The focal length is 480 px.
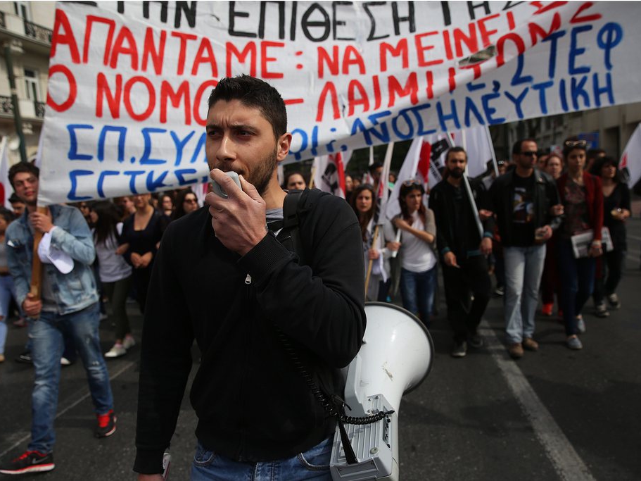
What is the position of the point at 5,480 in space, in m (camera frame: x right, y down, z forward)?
(-1.97, 1.50, 3.03)

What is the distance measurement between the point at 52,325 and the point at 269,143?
2717mm

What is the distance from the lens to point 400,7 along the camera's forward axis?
2.74 metres

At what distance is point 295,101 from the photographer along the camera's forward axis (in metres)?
2.74

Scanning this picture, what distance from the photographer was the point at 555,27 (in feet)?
8.60

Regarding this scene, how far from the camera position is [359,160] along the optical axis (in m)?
39.3

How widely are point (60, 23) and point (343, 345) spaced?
2.40 meters

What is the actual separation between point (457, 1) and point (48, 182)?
2418 millimetres

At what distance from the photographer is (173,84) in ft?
8.80

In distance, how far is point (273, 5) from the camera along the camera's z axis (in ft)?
9.03

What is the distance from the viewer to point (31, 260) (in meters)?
3.31

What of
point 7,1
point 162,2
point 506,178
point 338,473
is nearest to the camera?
point 338,473

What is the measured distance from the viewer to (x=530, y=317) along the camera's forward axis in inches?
185

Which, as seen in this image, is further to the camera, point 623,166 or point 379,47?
point 623,166

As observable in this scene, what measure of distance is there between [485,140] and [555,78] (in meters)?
3.69

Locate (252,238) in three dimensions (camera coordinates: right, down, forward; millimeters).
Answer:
(-158, -5, 1128)

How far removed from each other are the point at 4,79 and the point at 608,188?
25181 millimetres

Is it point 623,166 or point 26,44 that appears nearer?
point 623,166

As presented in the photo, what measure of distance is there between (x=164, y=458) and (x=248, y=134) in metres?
1.01

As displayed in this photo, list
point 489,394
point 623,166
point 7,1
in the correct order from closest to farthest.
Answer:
point 489,394
point 623,166
point 7,1

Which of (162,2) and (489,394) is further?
(489,394)

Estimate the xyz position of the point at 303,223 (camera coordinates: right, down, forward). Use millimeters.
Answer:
(-46, -46, 1317)

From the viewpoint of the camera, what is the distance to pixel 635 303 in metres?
5.96
